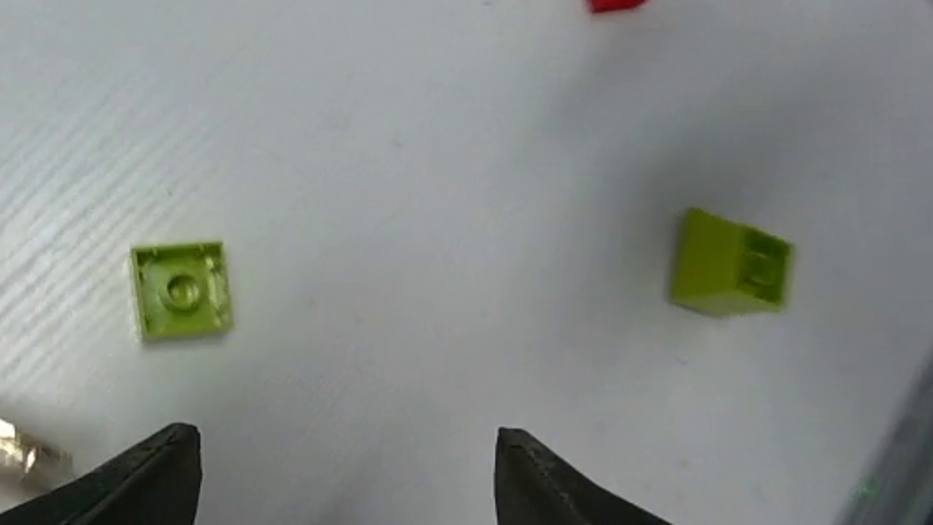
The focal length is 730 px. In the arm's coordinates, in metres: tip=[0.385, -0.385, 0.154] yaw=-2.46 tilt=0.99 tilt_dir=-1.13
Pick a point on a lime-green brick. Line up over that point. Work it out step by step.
Lime-green brick: at (731, 266)
Where the gripper would land: (232, 426)
Error right in the image ≈ 0.212 m
Error up in the image ≈ 0.070 m
Image right, in the arm's axes = (cos(yaw), sin(yaw)) = (cos(-2.46), sin(-2.46)) = (-0.777, -0.630)
Image up, in the arm's axes = (-sin(yaw), cos(yaw)) = (0.630, -0.777)
Move = error right · image right + error up · image up = 0.212 · (-0.777, -0.630) + 0.070 · (0.630, -0.777) = (-0.121, -0.188) m
Goal = tip + move = (0.385, -0.385) + (-0.121, -0.188) = (0.264, -0.573) m
Distance to move = √((-0.121)² + (-0.188)²) = 0.224 m
Lined up before moving (within 0.02 m)? 0.224 ≥ 0.02, so no
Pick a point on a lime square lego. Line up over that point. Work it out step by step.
Lime square lego: at (180, 279)
Where the gripper would land: (232, 426)
Error right in the image ≈ -0.022 m
Error up in the image ≈ 0.052 m
Image right, in the arm's axes = (cos(yaw), sin(yaw)) = (cos(-2.46), sin(-2.46)) = (-0.777, -0.630)
Image up, in the arm's axes = (-sin(yaw), cos(yaw)) = (0.630, -0.777)
Move = error right · image right + error up · image up = -0.022 · (-0.777, -0.630) + 0.052 · (0.630, -0.777) = (0.050, -0.027) m
Goal = tip + move = (0.385, -0.385) + (0.050, -0.027) = (0.435, -0.412) m
Distance to move = √(0.050² + (-0.027)²) = 0.057 m
Lined up before moving (within 0.02 m)? 0.057 ≥ 0.02, so no
